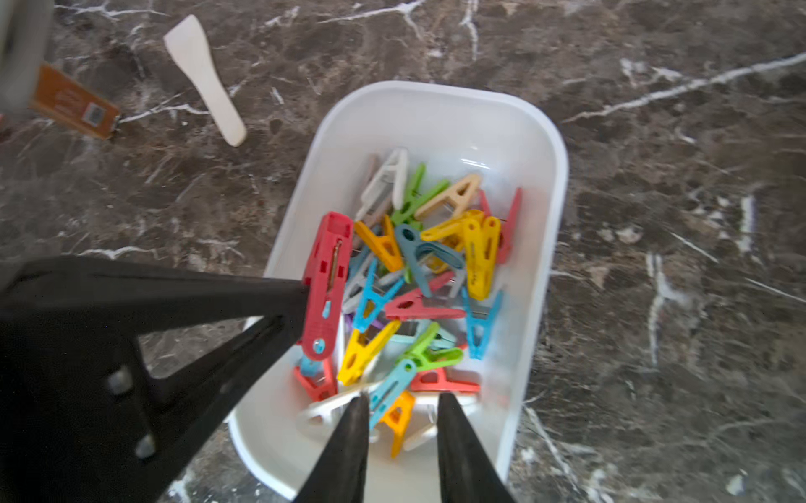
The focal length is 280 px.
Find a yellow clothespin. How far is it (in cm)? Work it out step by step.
Position in the image: (362, 350)
Endpoints: (351, 336), (376, 355)
Apparent size = √((376 − 351)² + (355 − 336)²) = 31 px
Physical size ≈ 2.2 cm
Distance = focal length × physical size ÷ apparent size = 280 × 2.2 ÷ 31 = 19.9 cm
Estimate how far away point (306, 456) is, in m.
0.177
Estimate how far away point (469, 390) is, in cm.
19.2
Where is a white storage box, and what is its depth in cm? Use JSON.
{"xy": [463, 130], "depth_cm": 20.9}
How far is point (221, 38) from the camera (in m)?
0.345
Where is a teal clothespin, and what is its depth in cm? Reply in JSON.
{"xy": [412, 245], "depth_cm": 20.0}
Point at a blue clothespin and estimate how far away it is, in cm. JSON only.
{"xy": [477, 323], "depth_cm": 20.0}
